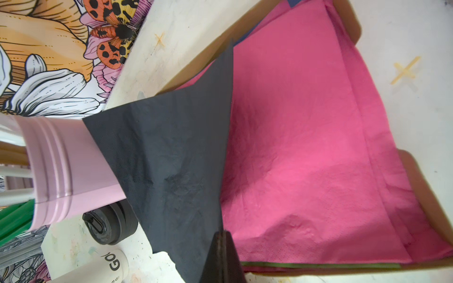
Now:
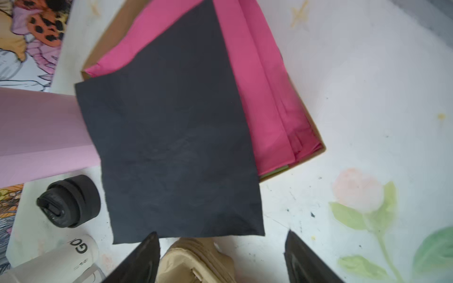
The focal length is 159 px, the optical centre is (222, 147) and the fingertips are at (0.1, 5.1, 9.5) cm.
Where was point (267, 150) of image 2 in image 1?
[357, 228]
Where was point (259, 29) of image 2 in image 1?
[364, 91]
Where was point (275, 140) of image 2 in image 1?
[371, 220]
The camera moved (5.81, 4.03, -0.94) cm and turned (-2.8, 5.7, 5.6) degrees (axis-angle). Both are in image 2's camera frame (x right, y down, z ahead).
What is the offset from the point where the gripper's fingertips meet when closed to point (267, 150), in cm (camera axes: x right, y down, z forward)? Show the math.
Match in image 1: (357, 228)
Lens distortion: small
Without the rotation = (357, 228) rotated by (2.8, -5.7, -5.6) degrees = (336, 201)
Parallax in x = 336 - 267 = 69 px
Pixels from centre = 336 - 222 = 114 px
Depth = (focal length · move right - pixels from centre · move ahead) / parallax = (159 · 5.81 - 114 · (-0.94)) / 69 = (923.79 - (-107.16)) / 69 = 1030.95 / 69 = 14.9 cm
Right of the camera = (x - centre x) · depth / focal length = (267 - 222) · 14.9 / 159 = 4.2 cm
Down from the camera = (y - centre y) · depth / focal length = (150 - 147) · 14.9 / 159 = 0.3 cm
From the fingertips = (right, down, depth) - fingertips = (4.2, 0.3, 14.9) - (0.1, 5.1, 9.5) = (4.1, -4.8, 5.4) cm
Between the fingers? no
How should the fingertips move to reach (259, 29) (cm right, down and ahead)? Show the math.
Match in image 1: (364, 91)
Lens distortion: small
Without the rotation = (364, 91) rotated by (2.8, -5.7, -5.6) degrees = (334, 75)
Parallax in x = 334 - 259 = 75 px
Pixels from centre = 334 - 222 = 112 px
Depth = (focal length · move right - pixels from centre · move ahead) / parallax = (159 · 5.81 - 112 · (-0.94)) / 75 = (923.79 - (-105.28)) / 75 = 1029.07 / 75 = 13.7 cm
Right of the camera ≈ 3.2 cm
Down from the camera ≈ -9.5 cm
From the fingertips = (right, down, depth) - fingertips = (3.2, -9.5, 13.7) - (0.1, 5.1, 9.5) = (3.1, -14.6, 4.2) cm
Between the fingers? no
